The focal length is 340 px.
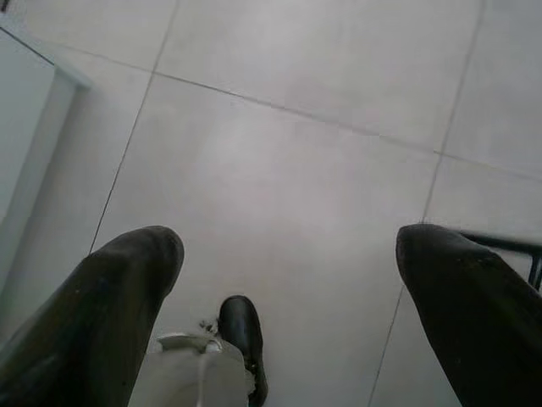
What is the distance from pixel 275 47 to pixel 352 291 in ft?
1.523

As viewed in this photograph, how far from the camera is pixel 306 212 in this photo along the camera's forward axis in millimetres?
618

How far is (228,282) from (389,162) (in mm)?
363

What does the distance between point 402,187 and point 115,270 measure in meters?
0.607

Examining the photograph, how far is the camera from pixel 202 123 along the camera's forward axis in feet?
2.090

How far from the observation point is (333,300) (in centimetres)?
60.4

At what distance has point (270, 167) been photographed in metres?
0.626

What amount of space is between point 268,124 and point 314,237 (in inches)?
8.78

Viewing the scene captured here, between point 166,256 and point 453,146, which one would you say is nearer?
point 166,256

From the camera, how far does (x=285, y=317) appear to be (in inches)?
23.96

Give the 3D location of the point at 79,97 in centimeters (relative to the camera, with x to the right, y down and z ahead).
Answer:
(-37.0, -19.7, 65.8)

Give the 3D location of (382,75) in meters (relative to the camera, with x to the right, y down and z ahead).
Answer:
(0.202, -0.225, 0.623)

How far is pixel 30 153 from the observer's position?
1.969ft

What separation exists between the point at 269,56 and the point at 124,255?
0.625 meters

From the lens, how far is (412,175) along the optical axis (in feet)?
2.011

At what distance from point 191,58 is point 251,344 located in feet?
1.706

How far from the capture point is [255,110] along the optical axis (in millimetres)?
632

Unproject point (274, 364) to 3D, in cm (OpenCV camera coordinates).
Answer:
(0.6, 29.2, 60.8)

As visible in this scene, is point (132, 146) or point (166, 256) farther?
point (132, 146)

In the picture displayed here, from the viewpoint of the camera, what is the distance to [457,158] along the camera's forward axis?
0.610 metres
